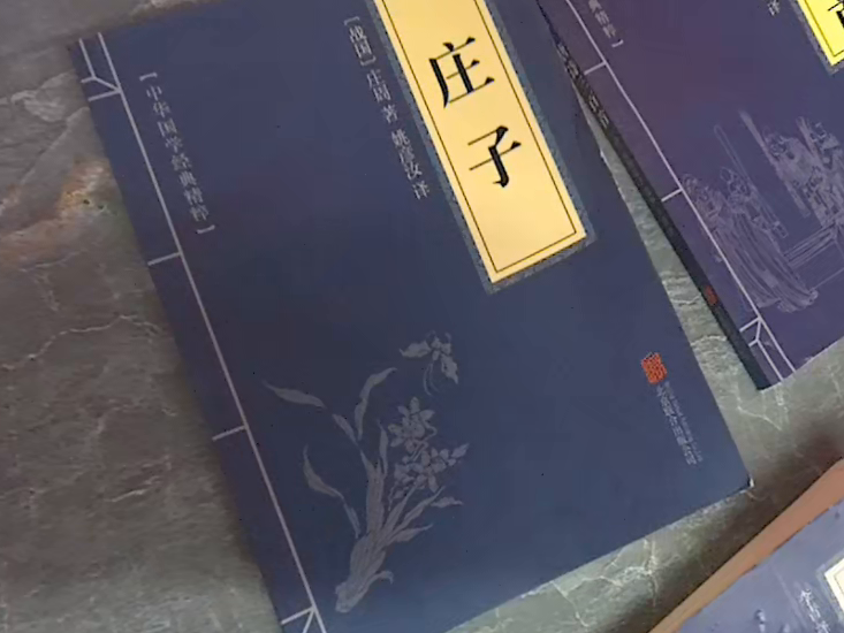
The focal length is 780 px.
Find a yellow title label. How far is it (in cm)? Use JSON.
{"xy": [485, 138], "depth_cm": 23.1}
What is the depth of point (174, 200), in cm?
21.8
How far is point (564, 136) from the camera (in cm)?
22.9
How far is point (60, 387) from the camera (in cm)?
21.0
